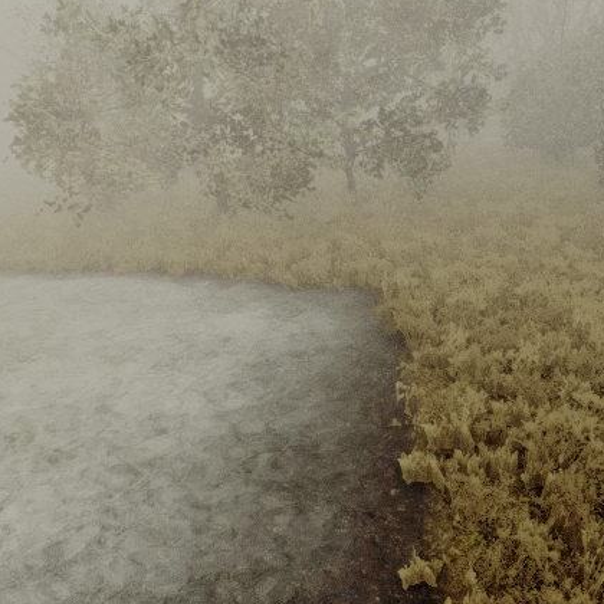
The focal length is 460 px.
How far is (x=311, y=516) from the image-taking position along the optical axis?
4840 mm

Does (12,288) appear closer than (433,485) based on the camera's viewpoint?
No

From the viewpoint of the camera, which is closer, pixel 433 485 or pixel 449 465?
pixel 449 465

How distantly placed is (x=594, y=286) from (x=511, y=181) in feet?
36.1

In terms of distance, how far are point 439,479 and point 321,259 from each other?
695 centimetres

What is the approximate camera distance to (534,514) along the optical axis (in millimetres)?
4700

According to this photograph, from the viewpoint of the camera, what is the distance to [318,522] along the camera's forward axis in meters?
4.77

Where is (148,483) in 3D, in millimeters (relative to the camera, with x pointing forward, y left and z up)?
(5435, 1766, -2063)

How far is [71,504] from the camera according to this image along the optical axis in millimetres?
5256

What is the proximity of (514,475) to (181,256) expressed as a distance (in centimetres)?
887

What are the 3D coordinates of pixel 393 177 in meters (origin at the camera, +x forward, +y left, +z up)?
(21.78, -4.36, 6.02)

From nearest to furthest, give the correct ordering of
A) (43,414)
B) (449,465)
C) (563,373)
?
(449,465) < (563,373) < (43,414)

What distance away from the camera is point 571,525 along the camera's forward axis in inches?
169

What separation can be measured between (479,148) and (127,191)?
23665 millimetres

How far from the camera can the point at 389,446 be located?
5663 millimetres

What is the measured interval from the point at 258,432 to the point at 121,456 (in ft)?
5.67

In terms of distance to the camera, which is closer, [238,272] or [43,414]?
[43,414]

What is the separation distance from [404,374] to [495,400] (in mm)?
1262

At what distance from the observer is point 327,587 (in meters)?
4.17

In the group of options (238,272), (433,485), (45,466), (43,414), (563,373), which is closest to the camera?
(433,485)

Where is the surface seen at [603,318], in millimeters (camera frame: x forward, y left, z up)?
(7606, -4815, -231)

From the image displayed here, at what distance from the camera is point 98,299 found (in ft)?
35.5

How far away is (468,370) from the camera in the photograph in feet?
21.5
